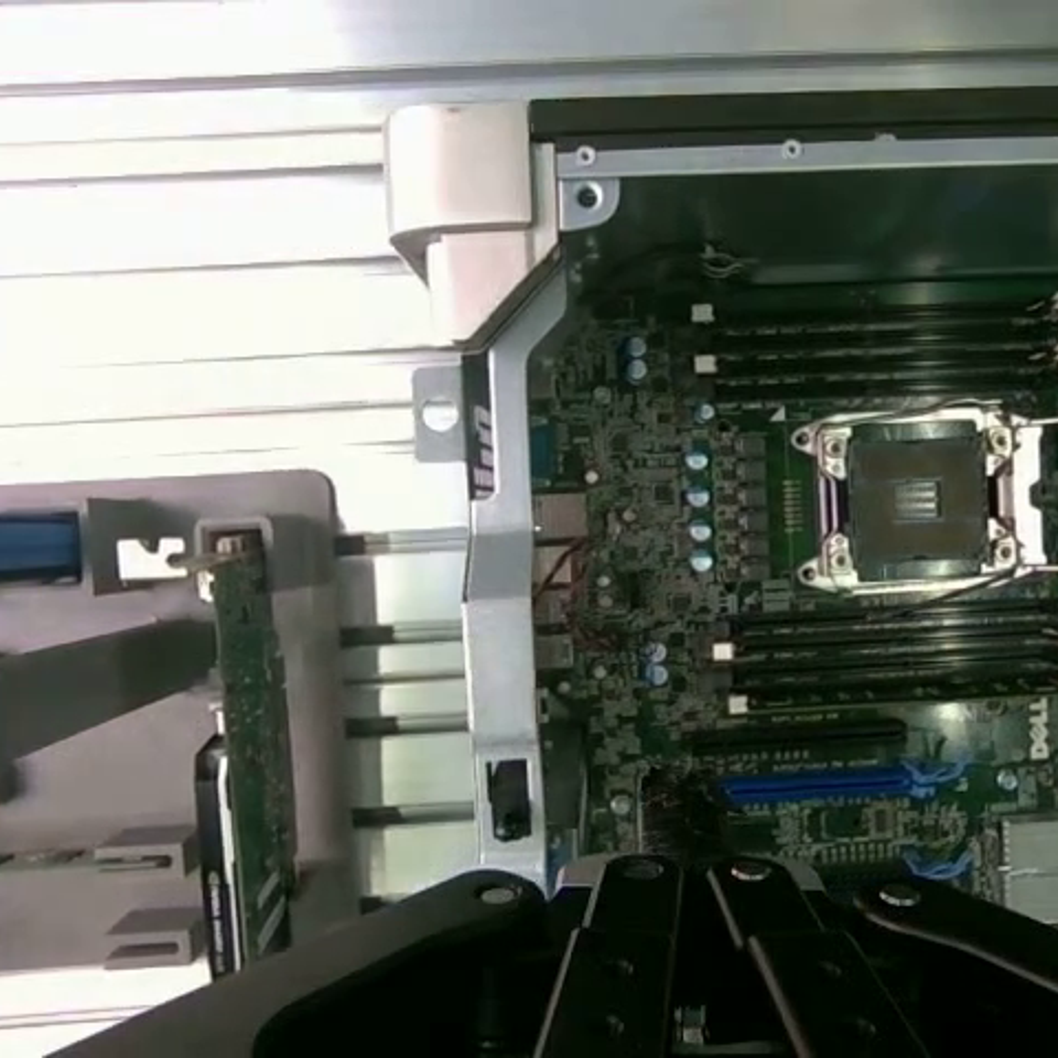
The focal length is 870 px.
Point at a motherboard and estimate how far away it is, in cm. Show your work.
Location: (889, 556)
Edges: (888, 287), (888, 862)
Size in the image = 862 - 287 = 575 px
Physical size ≈ 24.2 cm
Distance = focal length * physical size / size in the image = 870 * 24.2 / 575 = 36.6 cm
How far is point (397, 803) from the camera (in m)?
0.379
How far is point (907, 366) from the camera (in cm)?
35.9
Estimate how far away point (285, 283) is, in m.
0.370
